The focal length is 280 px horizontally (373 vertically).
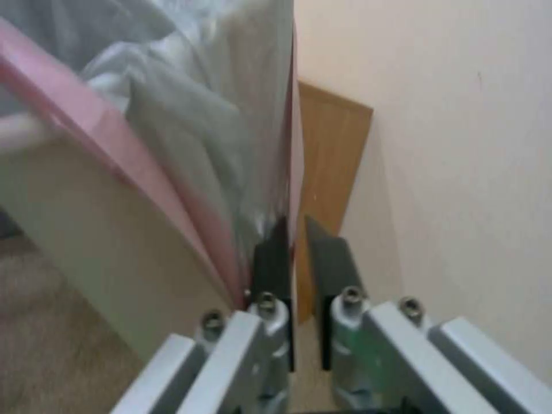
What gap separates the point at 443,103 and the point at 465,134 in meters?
0.063

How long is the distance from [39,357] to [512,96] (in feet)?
2.901

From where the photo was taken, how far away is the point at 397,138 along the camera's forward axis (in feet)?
2.020

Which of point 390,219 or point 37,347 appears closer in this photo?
point 37,347

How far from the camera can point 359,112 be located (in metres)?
0.594

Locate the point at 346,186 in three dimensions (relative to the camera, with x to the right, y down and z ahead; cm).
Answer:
(16.5, -3.9, 66.5)

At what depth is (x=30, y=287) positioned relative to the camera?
56.2cm

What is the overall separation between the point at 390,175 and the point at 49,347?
2.350ft

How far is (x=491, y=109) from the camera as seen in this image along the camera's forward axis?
0.505 meters

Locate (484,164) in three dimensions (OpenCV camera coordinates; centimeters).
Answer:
(38.8, -6.1, 51.8)

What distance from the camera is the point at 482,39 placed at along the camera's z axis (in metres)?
0.507

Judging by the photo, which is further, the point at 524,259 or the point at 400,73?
the point at 400,73

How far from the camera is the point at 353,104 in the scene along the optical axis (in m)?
0.559

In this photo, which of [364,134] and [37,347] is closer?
[37,347]

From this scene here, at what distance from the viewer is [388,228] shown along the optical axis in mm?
644

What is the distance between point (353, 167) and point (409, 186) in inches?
4.94

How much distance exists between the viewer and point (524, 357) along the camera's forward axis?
19.68 inches

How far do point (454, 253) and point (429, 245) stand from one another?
1.81 inches

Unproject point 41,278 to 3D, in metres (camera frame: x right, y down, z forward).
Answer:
(-0.497, 0.111, 0.583)

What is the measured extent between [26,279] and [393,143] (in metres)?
0.812

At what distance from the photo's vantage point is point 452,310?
0.569 meters
